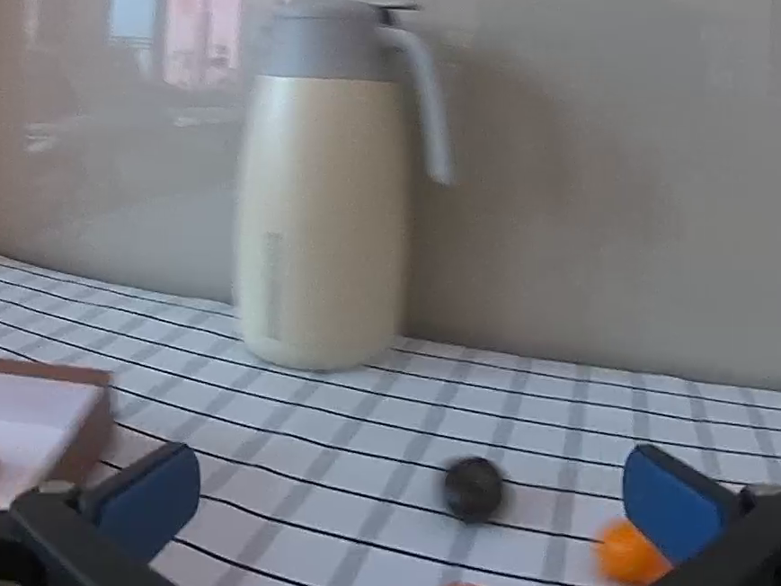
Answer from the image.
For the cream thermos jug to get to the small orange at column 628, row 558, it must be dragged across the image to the right.
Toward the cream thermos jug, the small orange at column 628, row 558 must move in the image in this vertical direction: up.
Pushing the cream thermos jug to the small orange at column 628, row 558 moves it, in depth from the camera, closer
